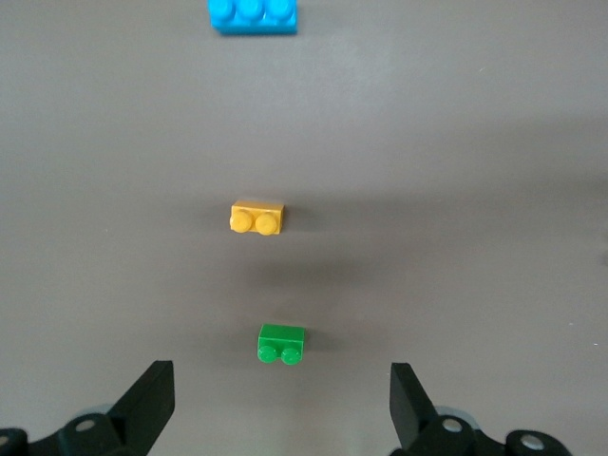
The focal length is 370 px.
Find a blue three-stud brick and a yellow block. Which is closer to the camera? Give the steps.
Blue three-stud brick: at (233, 16), depth ≈ 40.2 cm
Yellow block: at (250, 216), depth ≈ 45.4 cm
Comparison: 40.2 < 45.4
Closer to the camera: blue three-stud brick
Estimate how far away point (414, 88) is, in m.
0.45
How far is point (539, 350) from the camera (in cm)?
54.2
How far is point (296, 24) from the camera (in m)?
0.42
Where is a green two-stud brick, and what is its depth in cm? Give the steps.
Pixel: (279, 341)
Endpoints: (259, 342), (303, 346)
Size in pixels = √((303 - 259)² + (346 - 342)²) = 44 px
Actual size ≈ 6.2 cm
Distance from the camera = focal length × actual size / size in pixels = 370 × 6.2 / 44 = 52.1 cm
